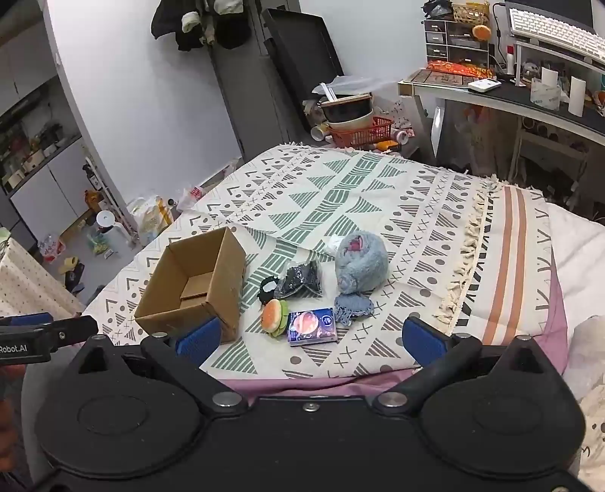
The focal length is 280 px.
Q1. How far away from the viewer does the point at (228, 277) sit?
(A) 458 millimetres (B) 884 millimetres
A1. (A)

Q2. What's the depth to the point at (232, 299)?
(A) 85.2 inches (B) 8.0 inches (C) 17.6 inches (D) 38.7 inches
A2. (C)

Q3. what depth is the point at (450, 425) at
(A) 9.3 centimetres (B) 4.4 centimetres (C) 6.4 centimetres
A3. (B)

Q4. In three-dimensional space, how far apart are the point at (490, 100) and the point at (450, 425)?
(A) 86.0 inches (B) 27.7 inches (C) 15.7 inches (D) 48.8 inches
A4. (B)

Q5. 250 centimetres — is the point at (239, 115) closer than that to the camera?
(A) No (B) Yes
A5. (B)

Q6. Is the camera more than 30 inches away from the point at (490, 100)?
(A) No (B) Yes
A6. (A)

